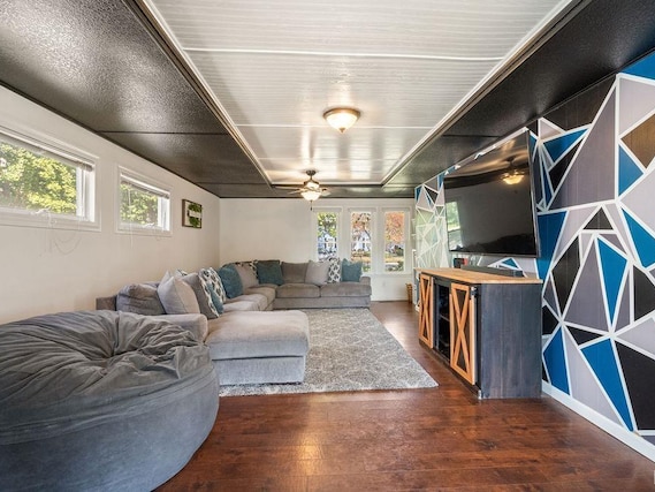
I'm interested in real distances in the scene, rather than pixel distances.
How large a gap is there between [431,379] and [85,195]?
3518 millimetres

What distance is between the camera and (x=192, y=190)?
586 cm

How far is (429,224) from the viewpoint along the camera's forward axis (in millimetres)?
5710

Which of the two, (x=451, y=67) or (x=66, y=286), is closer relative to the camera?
(x=451, y=67)

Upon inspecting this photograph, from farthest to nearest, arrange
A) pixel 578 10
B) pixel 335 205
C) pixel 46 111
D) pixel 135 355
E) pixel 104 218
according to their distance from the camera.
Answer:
pixel 335 205
pixel 104 218
pixel 46 111
pixel 135 355
pixel 578 10

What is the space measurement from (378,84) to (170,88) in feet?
4.71

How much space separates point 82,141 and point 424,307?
3.77 m

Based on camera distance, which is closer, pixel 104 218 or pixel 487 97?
pixel 487 97

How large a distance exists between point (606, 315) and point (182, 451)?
8.71 feet

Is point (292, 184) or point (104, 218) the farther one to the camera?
point (292, 184)

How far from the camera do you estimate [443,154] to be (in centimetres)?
412

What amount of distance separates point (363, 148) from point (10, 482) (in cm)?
380

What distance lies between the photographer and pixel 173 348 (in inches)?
81.0

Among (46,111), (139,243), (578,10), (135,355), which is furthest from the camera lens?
(139,243)

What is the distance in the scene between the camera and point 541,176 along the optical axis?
2.81 metres

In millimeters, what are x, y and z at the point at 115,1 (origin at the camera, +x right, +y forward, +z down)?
(-921, 1550, -1065)

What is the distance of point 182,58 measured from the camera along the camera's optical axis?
215 cm

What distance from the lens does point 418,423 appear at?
232 centimetres

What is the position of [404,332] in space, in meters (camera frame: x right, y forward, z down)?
(1.08, 4.78, 1.20)

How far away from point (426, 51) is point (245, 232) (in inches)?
238

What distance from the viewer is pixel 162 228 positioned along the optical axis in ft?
15.5

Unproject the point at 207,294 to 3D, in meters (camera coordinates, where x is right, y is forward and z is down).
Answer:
(-1.24, 3.67, 0.50)

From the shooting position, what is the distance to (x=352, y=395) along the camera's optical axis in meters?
2.75
